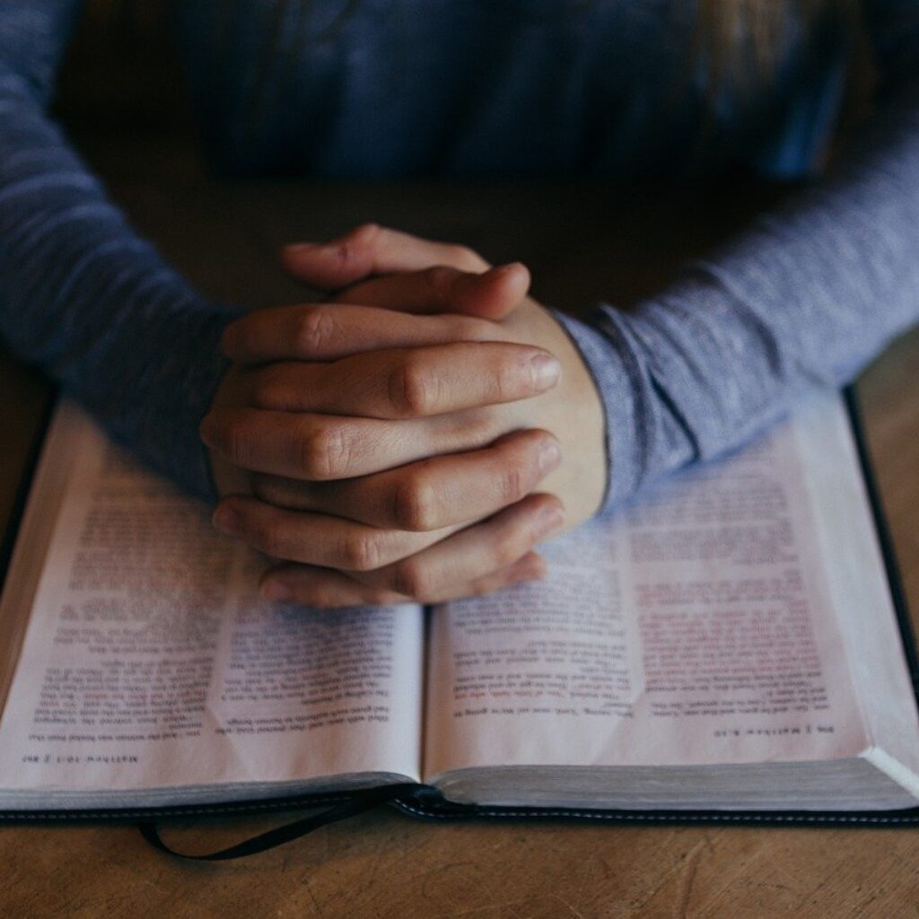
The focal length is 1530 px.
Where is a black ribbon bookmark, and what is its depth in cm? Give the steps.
Position in the image: (284, 832)
Edge pixels: (154, 848), (406, 788)
Size in the image = sqrt((406 - 154)^2 + (848 - 788)^2) = 259 px
True size ≈ 7.1 cm
Distance from the camera = focal length * true size / size in the image = 1530 * 7.1 / 259 = 41.9 cm
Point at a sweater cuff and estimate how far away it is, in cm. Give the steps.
Position in the image: (615, 400)
Edge pixels: (597, 310), (634, 493)
Size in the image = sqrt((634 - 597)^2 + (493 - 310)^2) = 187 px
True size ≈ 5.9 cm
Distance from the camera = focal length * true size / size in the image = 1530 * 5.9 / 187 = 48.3 cm
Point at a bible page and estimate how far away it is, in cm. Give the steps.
Position in the image: (662, 634)
Edge pixels: (427, 732), (869, 527)
Size in the image = sqrt((869 - 427)^2 + (732 - 527)^2) = 487 px
True size ≈ 14.4 cm
Distance from the camera = focal length * true size / size in the image = 1530 * 14.4 / 487 = 45.2 cm
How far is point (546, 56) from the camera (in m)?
0.61
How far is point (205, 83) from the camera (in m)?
0.62
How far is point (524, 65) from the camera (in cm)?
61.6
